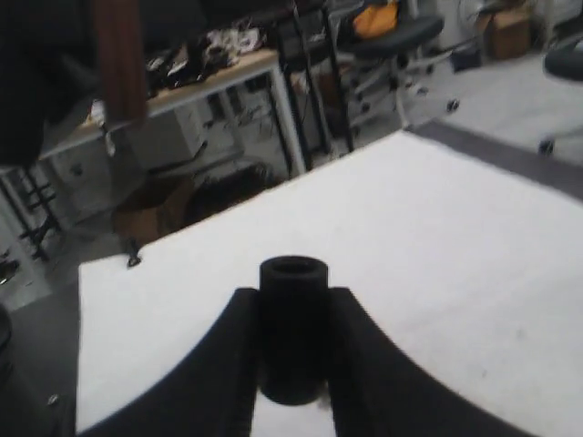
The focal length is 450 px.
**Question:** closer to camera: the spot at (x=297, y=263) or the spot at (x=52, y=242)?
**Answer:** The spot at (x=297, y=263)

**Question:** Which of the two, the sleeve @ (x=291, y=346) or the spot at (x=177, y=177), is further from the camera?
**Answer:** The spot at (x=177, y=177)

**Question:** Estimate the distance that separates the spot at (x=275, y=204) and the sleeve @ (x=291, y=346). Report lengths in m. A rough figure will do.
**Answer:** 0.6 meters

